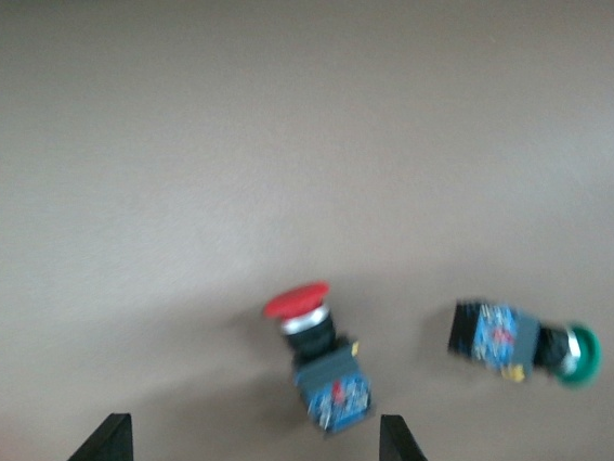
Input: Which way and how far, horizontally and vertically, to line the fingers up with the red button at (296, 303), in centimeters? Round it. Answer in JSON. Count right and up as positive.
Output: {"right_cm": 2, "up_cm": 3}
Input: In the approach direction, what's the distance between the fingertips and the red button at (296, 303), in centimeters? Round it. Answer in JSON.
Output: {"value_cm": 7}
